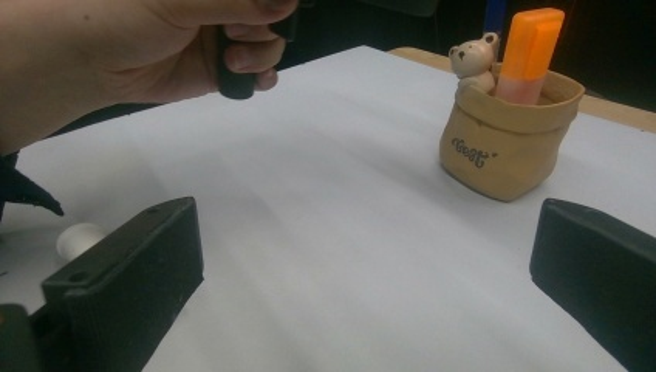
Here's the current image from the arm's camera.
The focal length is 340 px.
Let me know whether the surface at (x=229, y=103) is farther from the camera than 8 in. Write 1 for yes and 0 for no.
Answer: 1
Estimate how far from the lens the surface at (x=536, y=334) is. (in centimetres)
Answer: Estimated at 17.1 cm.
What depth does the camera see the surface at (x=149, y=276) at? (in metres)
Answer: I'd estimate 0.067 m.
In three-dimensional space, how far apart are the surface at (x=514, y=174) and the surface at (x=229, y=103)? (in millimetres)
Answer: Straight line: 327 mm.
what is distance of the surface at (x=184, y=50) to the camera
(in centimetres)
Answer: That's 20.2 cm.
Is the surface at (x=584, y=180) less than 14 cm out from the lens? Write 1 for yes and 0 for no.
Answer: 0
